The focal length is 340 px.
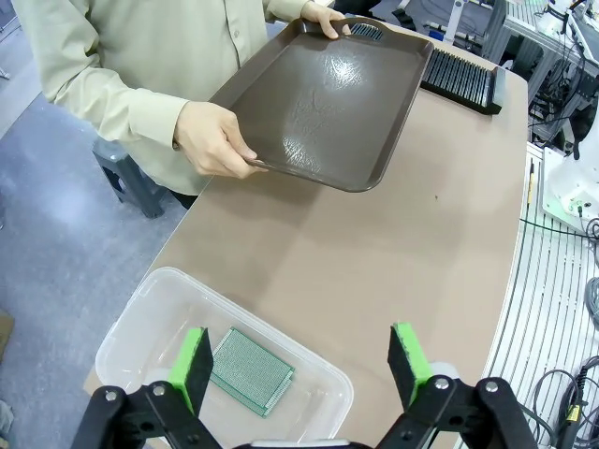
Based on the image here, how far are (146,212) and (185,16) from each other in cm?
128.7

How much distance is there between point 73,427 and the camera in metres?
1.123

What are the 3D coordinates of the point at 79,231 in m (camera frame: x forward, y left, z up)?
(1.578, 1.213, -0.017)

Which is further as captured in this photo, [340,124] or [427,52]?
[427,52]

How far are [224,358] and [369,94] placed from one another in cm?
46.6

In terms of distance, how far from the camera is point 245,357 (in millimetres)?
488

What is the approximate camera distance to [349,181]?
1.338 feet

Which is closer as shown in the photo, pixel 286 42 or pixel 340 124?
pixel 340 124

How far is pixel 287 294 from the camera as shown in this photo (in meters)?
0.535

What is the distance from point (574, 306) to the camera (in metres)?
0.629

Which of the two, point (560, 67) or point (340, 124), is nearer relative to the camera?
point (340, 124)

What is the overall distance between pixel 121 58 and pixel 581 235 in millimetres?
1129

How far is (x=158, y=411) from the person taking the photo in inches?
3.24

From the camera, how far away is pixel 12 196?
171.1 cm

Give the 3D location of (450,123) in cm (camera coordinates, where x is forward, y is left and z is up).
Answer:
(69.1, -34.2, 24.0)

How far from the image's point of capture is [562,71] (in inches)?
58.06

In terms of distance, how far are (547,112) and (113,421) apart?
7.803ft

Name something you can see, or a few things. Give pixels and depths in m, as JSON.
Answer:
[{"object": "box", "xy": [141, 319], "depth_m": 0.462}, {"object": "grey floor", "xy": [56, 215], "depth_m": 1.629}]
